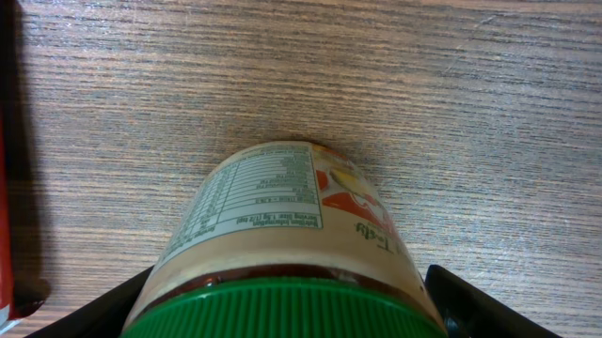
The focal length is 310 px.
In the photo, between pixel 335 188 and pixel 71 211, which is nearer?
pixel 335 188

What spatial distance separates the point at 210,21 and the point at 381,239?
7.4 cm

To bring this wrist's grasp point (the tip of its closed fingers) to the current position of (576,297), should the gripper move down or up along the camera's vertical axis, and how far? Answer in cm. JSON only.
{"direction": "down", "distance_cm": 2.3}

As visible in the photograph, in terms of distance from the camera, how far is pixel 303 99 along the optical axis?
0.096 metres

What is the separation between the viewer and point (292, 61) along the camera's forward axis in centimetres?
9.1

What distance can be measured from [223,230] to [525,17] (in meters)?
0.101

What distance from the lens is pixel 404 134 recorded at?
3.99 inches

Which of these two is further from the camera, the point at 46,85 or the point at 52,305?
the point at 52,305

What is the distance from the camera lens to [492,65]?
93 mm

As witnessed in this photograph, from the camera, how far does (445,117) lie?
99mm

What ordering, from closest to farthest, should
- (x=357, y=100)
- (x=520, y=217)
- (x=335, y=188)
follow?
(x=335, y=188), (x=357, y=100), (x=520, y=217)

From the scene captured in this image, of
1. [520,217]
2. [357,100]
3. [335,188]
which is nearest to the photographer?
[335,188]

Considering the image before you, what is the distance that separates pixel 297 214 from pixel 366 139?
0.163ft

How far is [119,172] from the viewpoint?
0.105m

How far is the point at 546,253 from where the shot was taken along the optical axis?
12.5 centimetres

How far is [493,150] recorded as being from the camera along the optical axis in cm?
10.5

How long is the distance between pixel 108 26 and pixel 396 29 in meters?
0.082

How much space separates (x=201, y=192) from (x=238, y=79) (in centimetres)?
3.6

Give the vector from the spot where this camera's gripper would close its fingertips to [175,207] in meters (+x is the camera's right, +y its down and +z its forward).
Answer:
(-0.045, -0.020, 0.017)

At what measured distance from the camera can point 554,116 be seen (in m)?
0.100

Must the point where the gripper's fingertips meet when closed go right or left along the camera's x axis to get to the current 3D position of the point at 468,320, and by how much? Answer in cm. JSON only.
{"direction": "right", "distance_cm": 4.0}

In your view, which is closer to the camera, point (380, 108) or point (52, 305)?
point (380, 108)

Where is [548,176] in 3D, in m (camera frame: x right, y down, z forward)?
(0.091, 0.003, 0.109)

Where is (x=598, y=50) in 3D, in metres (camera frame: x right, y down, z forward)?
(0.090, -0.036, 0.091)

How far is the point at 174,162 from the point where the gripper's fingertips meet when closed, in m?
0.057

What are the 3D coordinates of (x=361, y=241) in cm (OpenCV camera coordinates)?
(1.3, 1.5, 6.0)
